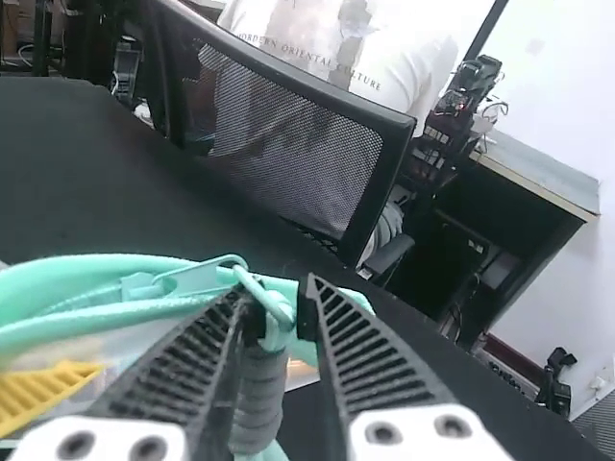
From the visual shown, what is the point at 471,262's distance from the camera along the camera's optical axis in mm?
1471

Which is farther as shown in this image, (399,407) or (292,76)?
(292,76)

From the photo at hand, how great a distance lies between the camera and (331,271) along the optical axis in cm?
50.3

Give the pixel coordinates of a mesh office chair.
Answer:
(289, 144)

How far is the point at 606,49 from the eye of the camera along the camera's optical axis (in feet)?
4.330

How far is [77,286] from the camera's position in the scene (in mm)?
111

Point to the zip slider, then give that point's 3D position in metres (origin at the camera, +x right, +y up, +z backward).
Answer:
[145,284], at (-0.043, -0.017, -0.121)

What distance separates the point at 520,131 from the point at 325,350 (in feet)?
5.387

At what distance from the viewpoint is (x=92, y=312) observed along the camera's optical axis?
11.4 cm

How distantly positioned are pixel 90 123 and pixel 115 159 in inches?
3.57

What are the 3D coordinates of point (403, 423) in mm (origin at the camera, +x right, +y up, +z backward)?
(18, -35, -77)

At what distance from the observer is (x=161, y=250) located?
0.432 metres

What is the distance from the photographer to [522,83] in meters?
1.452

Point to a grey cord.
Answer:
[258,385]

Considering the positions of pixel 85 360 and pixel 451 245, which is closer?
pixel 85 360

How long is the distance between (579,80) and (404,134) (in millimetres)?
1169

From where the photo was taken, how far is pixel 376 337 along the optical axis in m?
0.098

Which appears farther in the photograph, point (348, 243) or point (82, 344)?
point (348, 243)

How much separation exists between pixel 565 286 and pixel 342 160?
1231 millimetres

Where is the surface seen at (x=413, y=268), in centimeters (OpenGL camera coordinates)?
(40.5, -15.8, -157.8)
